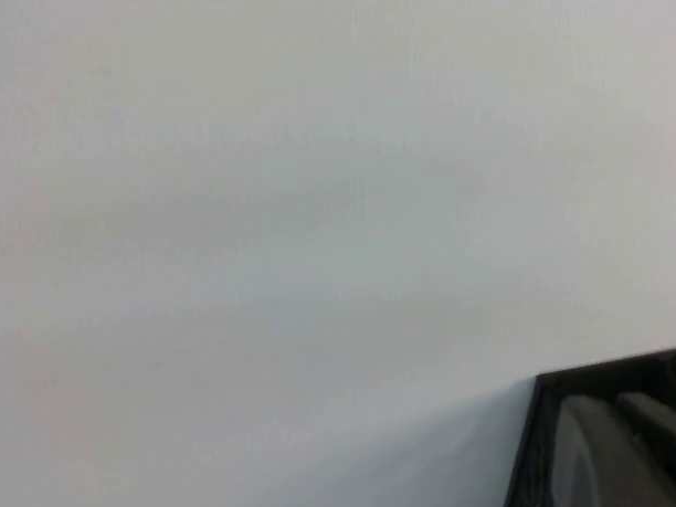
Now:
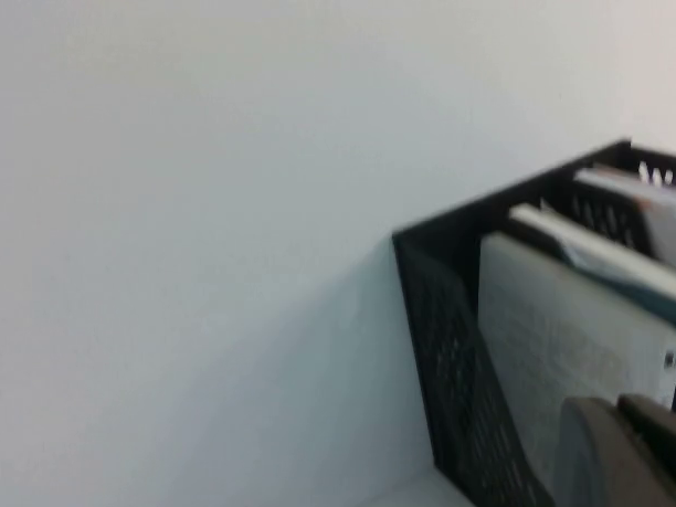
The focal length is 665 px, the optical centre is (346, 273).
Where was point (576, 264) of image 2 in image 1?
out of view
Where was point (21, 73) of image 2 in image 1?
[186, 189]
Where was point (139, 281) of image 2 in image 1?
[252, 389]
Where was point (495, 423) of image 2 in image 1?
out of view
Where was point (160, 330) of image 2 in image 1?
[259, 430]
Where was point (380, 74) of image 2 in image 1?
[601, 231]
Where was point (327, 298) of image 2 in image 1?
[442, 423]
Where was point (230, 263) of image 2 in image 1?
[352, 384]
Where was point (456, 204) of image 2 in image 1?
[624, 361]
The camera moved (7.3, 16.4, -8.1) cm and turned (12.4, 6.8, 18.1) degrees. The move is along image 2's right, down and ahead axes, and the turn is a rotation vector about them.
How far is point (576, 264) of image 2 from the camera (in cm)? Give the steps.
Same point in image 1: out of view, so can't triangulate
Depth ≈ 45.9 cm
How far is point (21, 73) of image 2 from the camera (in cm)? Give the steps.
Same point in image 1: (186, 189)
Lens distortion: small
Without the rotation = (186, 189) rotated by (-12.4, -6.8, -18.1) degrees = (104, 400)
Parallax in y = 400 - 73 = 327 px
Pixels from centre = 400 - 273 = 127 px
Depth = (focal length · move down - pixels from centre · move ahead) / parallax = (665 · 16.4 - 127 · (-8.1)) / 327 = (10906 - (-1028.7)) / 327 = 11934.7 / 327 = 36.5 cm
